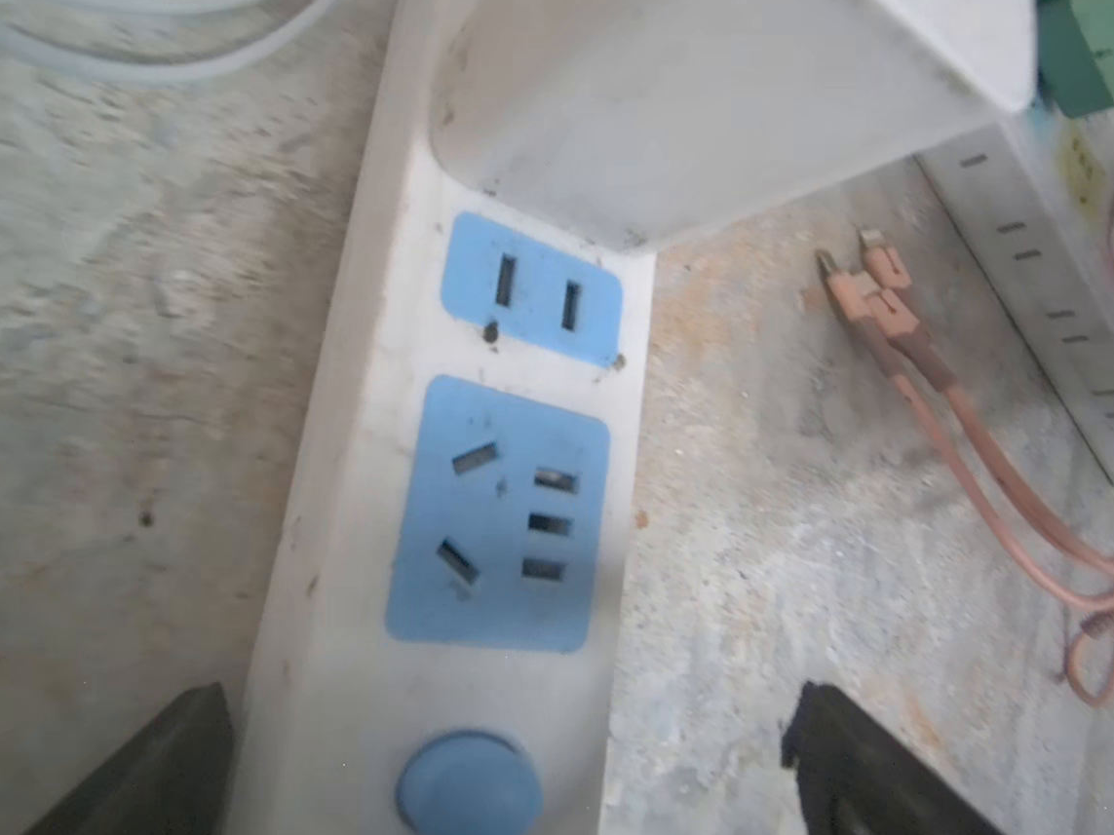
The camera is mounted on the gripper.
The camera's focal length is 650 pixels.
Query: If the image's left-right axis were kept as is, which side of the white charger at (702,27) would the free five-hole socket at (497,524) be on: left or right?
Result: left
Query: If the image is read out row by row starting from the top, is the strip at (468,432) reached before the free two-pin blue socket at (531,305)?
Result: no
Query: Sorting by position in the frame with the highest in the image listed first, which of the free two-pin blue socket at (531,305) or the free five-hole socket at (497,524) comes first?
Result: the free two-pin blue socket
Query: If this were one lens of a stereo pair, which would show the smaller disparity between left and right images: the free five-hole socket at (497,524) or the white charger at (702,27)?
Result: the free five-hole socket
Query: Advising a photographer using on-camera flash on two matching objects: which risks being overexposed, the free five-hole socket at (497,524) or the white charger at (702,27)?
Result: the white charger
